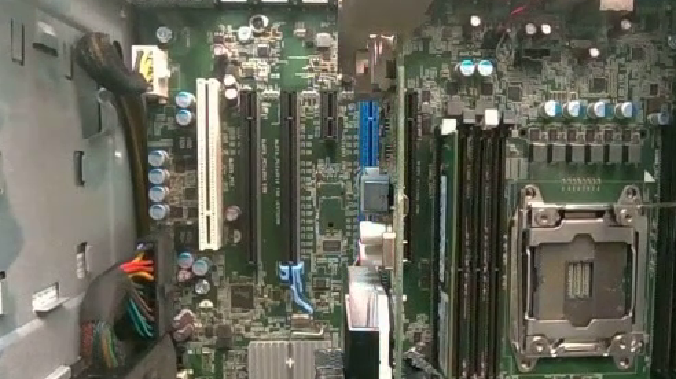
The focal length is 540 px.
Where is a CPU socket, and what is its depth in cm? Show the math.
Location: (576, 289)
Opposite edges: (577, 355), (579, 204)
Size in the image = sqrt((579 - 577)**2 + (355 - 204)**2) = 151 px
Real size ~ 8.3 cm
Depth = focal length * real size / size in the image = 540 * 8.3 / 151 = 29.7 cm
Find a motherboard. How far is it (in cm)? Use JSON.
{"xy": [540, 148], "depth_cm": 28.4}
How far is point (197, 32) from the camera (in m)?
0.28
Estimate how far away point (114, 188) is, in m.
0.26
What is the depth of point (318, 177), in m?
0.29
